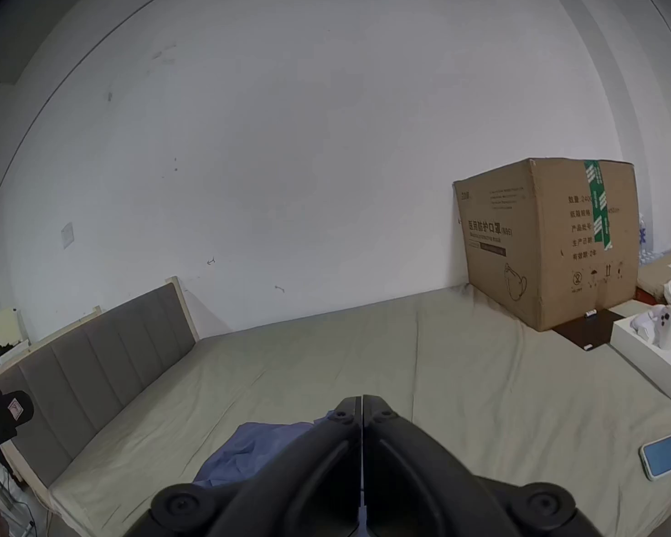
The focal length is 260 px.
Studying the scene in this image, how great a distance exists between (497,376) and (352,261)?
2.729 feet

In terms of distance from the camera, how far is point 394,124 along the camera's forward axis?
1.07 metres

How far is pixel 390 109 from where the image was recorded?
1.06m

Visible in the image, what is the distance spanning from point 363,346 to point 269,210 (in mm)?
771

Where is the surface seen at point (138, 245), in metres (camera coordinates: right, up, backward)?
(-1.198, 0.169, -1.292)

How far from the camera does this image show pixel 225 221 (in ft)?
4.02

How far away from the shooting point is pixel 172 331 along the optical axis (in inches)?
45.00

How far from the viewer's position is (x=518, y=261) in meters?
0.68

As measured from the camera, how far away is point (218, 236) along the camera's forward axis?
1243 mm

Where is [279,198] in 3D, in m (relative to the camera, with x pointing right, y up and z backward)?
(-0.267, 0.329, -1.184)

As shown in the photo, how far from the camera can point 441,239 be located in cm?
115.0

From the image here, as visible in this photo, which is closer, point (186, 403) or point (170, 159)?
point (186, 403)

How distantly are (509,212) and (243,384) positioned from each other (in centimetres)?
100.5

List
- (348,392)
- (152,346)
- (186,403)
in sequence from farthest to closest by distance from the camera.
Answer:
(152,346), (186,403), (348,392)

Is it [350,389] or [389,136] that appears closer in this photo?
[350,389]

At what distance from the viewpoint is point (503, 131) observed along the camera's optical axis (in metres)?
1.01

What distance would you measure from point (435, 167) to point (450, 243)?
1.198 feet

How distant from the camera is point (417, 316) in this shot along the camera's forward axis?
93.6 cm

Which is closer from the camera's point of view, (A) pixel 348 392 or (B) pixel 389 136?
(A) pixel 348 392

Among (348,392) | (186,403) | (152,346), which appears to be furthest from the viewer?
(152,346)

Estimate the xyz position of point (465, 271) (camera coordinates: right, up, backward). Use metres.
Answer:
(0.636, -0.003, -1.166)

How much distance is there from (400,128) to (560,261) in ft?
2.90

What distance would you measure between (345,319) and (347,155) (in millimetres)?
739
